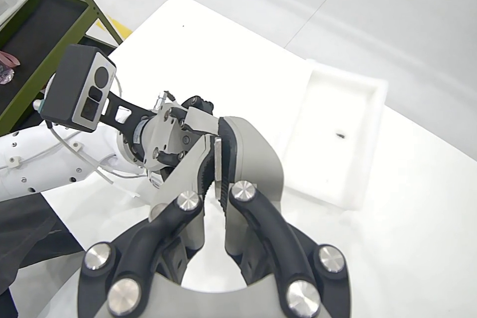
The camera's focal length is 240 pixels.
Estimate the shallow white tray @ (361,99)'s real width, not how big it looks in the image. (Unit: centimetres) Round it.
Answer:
15 cm
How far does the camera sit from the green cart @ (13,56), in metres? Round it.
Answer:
0.88 m
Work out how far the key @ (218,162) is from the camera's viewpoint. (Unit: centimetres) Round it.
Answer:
12 cm
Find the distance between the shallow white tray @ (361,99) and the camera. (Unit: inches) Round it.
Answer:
18 in
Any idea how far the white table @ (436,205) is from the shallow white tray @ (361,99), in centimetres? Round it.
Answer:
23 cm
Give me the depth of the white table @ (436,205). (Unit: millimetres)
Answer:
391 mm
